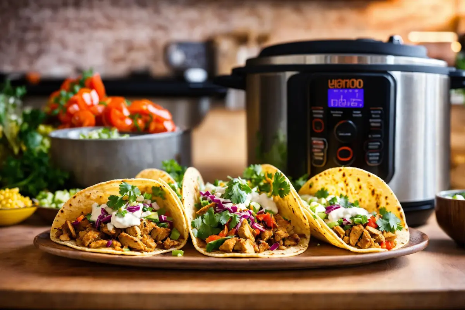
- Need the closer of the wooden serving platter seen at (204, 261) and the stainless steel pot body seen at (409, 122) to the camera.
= wooden serving platter
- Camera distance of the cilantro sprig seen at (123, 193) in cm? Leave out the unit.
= 82.2
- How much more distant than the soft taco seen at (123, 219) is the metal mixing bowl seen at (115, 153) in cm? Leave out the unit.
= 17.8
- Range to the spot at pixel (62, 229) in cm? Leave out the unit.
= 83.9
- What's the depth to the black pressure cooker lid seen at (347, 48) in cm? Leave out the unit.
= 94.1
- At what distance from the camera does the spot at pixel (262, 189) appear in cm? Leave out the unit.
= 89.0
